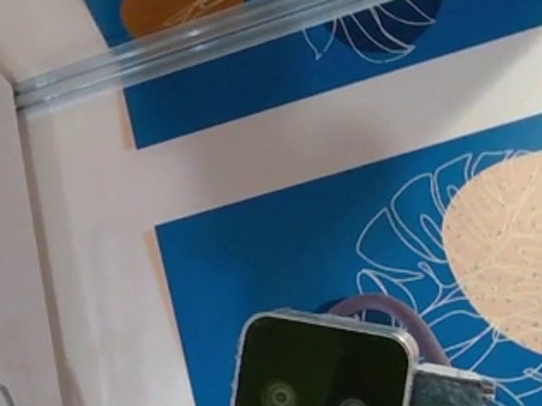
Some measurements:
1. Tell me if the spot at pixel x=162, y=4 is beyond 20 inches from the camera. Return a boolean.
true
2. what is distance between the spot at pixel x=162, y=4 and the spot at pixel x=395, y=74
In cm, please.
30.5 centimetres
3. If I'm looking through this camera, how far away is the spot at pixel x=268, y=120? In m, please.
0.879 metres
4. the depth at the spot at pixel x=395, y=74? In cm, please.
88.6 centimetres
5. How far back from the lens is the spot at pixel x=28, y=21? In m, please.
0.795 metres
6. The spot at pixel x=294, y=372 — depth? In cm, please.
16.8 centimetres
